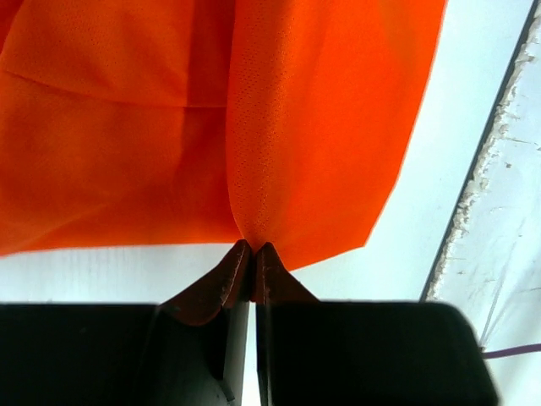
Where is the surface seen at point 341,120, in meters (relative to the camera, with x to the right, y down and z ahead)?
(0.041, -0.049, 0.184)

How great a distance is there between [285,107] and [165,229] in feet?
0.311

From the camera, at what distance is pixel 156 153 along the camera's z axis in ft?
0.560

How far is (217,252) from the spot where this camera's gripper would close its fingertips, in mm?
72

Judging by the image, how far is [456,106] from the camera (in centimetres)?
24.1

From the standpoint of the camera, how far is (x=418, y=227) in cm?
27.4

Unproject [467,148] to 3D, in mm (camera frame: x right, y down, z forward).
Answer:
(159, -47, 260)

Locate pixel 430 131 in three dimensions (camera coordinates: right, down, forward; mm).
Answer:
(120, -56, 241)

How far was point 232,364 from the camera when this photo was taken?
2.38 inches

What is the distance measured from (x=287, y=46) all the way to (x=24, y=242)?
159 millimetres

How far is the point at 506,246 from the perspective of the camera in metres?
0.328

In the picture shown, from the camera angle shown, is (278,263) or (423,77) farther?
(423,77)

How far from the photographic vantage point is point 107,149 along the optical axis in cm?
16.2

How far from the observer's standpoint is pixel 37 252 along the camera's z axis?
0.176 meters

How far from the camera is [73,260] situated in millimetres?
184

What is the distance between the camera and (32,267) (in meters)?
0.178

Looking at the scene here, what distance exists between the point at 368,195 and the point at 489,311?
258mm

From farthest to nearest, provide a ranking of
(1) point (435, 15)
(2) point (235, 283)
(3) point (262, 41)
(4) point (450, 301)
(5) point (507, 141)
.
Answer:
(4) point (450, 301), (5) point (507, 141), (1) point (435, 15), (3) point (262, 41), (2) point (235, 283)

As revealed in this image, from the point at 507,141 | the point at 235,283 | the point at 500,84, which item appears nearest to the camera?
the point at 235,283

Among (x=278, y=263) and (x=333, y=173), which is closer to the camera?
(x=278, y=263)

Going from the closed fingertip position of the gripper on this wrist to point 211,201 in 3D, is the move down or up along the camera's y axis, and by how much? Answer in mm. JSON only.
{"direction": "up", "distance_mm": 21}

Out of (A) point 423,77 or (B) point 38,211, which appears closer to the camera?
(B) point 38,211

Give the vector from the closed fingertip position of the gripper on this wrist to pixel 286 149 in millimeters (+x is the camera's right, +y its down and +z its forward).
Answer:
(15, -46, 14)

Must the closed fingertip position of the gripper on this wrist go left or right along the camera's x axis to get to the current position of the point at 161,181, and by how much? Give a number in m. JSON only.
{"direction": "left", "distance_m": 0.050}

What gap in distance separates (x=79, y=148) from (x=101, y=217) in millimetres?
37

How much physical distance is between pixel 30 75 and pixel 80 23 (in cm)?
3.2

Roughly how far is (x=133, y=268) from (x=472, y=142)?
26.6 centimetres
